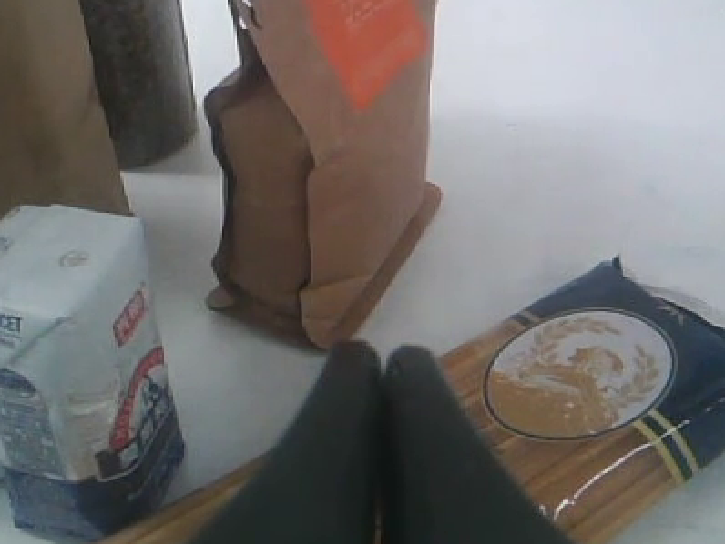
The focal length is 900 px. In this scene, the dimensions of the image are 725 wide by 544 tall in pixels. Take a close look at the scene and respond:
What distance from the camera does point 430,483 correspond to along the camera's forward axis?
0.086 metres

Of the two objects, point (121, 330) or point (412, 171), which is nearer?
point (121, 330)

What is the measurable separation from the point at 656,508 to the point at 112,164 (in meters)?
0.245

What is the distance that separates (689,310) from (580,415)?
3.08 inches

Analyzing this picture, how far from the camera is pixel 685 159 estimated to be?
1.554 feet

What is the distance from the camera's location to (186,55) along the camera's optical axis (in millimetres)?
502

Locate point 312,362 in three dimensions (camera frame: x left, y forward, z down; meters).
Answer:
(0.020, 0.372, 0.037)

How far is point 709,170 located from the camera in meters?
0.462

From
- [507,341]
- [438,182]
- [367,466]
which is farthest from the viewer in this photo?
[438,182]

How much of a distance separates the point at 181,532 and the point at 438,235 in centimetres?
19.7

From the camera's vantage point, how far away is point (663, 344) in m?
0.322

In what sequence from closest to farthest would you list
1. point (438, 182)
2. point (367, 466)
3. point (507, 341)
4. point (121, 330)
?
point (367, 466) < point (121, 330) < point (507, 341) < point (438, 182)

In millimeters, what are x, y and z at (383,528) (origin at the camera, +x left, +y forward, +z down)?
(-2, 104, 28)

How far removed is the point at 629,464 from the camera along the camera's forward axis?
0.294m

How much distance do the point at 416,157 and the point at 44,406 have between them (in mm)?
196

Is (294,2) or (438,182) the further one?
(438,182)

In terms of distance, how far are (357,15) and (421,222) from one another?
132 millimetres

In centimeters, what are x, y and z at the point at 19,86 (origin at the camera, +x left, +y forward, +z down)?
(11.7, 30.4, -6.3)

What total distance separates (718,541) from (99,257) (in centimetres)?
21.0

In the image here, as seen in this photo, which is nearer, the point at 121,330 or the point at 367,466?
the point at 367,466

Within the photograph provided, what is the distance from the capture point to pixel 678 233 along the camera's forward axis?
1.387 feet

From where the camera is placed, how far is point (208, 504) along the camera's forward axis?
294mm

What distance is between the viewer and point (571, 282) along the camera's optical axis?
14.37 inches
